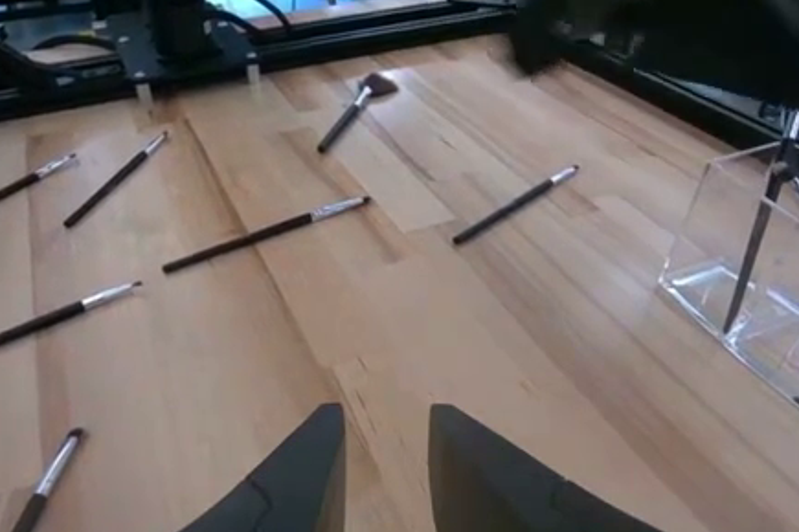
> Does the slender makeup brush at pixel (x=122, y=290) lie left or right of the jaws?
left
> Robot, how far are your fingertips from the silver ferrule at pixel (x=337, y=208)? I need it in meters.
about 0.324m
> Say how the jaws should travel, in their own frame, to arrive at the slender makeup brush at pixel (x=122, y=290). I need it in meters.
left: 0.138m, down: 0.048m, forward: 0.247m
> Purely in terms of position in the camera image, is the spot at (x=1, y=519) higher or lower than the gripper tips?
lower
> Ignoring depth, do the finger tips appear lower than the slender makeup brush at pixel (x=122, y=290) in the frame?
yes
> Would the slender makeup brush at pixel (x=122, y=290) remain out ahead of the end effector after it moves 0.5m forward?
no
